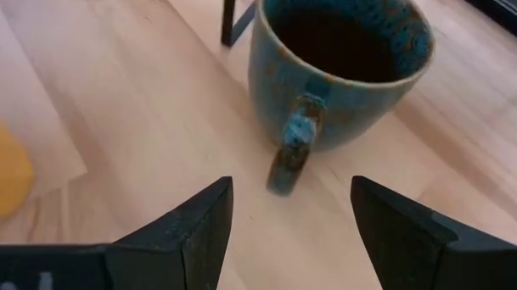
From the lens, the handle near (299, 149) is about 12.2 cm away.
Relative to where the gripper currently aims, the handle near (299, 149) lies 0.2 cm right and 0.9 cm up.
